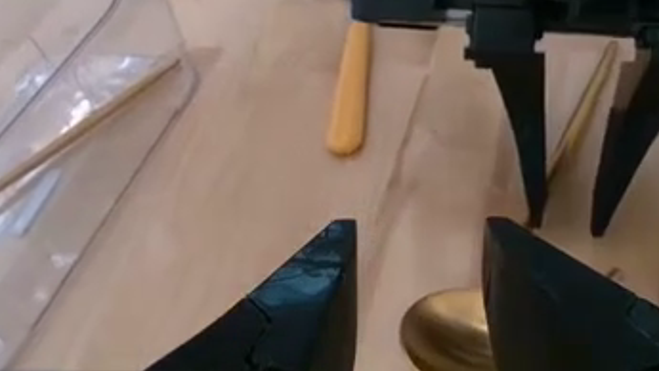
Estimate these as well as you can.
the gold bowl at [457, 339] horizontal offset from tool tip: 3 centimetres right
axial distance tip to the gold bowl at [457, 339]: 10 centimetres
